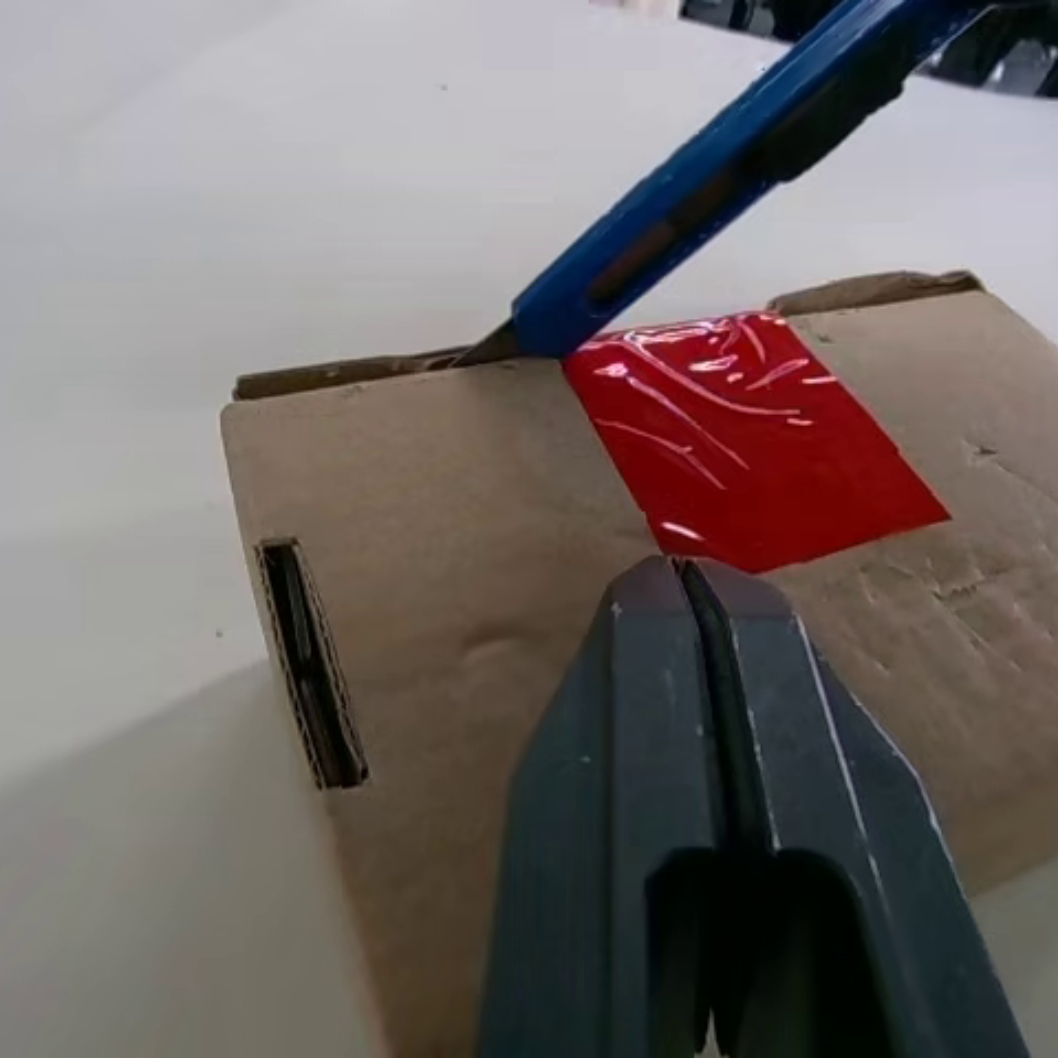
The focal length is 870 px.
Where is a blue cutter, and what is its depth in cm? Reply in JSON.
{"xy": [856, 56], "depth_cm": 10.4}
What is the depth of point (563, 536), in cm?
10.9
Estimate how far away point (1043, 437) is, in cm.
13.3
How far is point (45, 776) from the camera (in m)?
0.130
